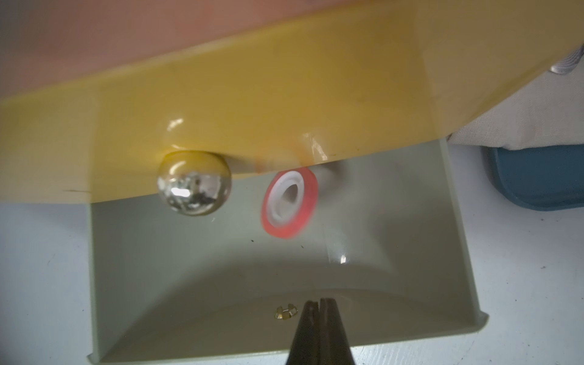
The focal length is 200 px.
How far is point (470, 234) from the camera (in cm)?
18.9
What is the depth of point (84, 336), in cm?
22.5
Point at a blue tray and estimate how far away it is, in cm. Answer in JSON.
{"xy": [538, 176], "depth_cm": 18.3}
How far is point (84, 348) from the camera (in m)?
0.224
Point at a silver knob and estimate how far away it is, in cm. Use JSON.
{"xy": [193, 183], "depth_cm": 6.3}
